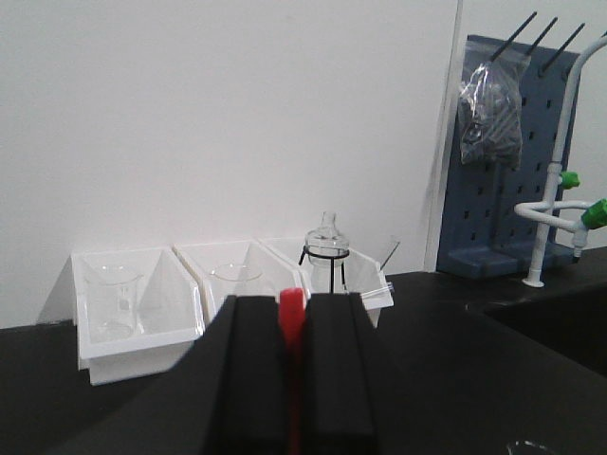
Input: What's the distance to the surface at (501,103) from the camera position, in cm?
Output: 101.0
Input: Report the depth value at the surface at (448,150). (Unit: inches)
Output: 41.3
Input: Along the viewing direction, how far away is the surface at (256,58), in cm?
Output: 81.7
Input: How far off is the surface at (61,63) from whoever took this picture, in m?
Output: 0.686
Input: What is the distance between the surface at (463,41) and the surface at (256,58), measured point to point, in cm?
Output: 47.3
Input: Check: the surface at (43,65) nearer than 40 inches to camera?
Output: Yes.
